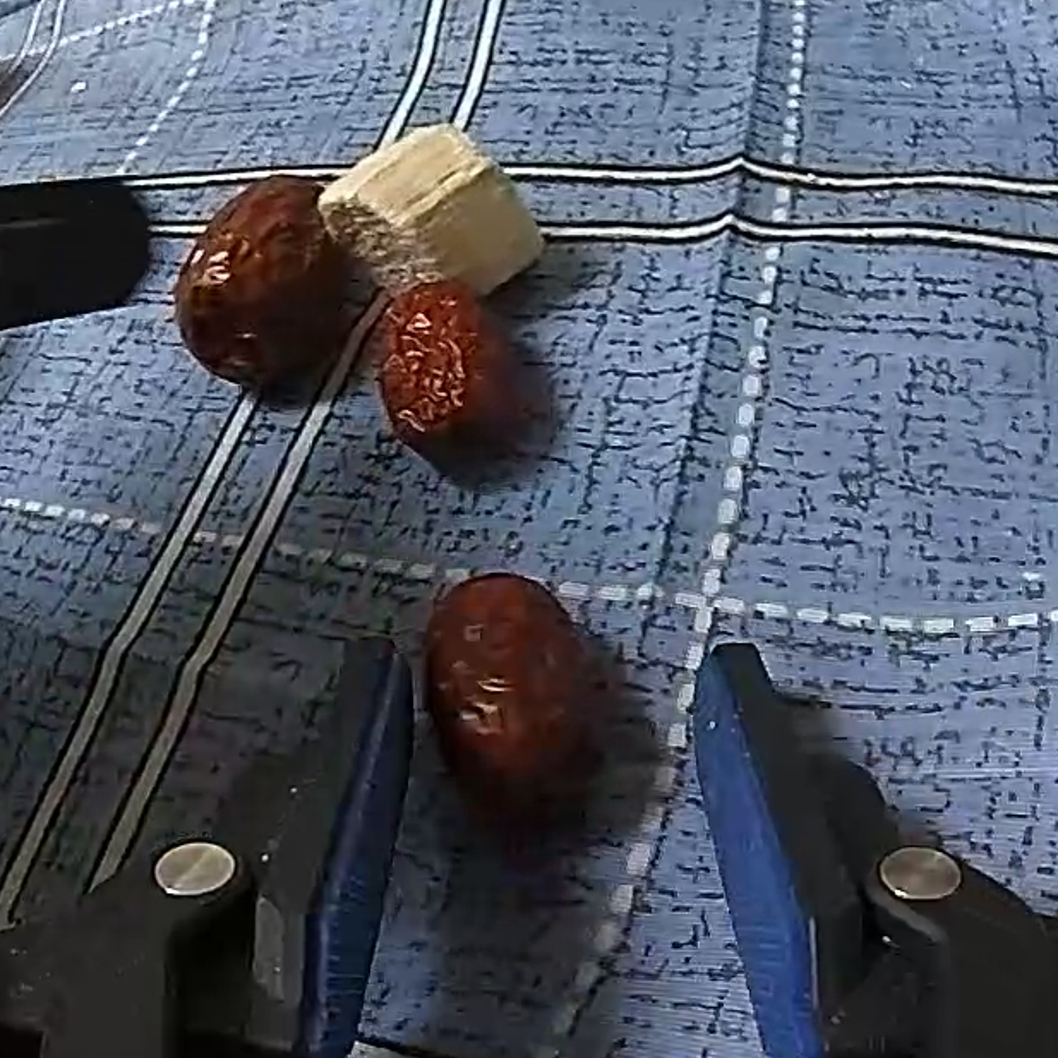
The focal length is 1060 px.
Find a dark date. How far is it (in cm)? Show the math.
Pixel: (268, 276)
Opposite edges: (177, 314), (345, 258)
Apparent size = sqrt((345 - 177)**2 + (314 - 258)**2) = 177 px
Real size ~ 3.0 cm
Depth = focal length * real size / apparent size = 1060 * 3.0 / 177 = 18.0 cm
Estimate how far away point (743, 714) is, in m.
0.101
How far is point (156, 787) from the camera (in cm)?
13.5
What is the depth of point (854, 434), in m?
0.150
